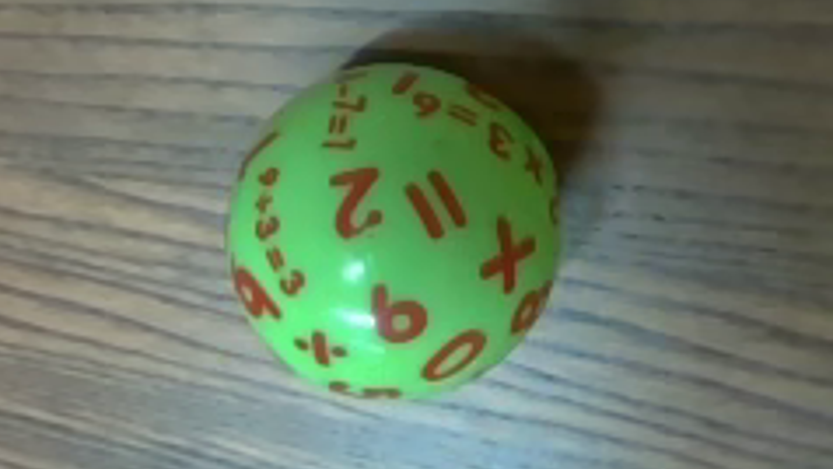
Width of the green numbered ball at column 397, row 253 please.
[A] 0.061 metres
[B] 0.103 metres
A
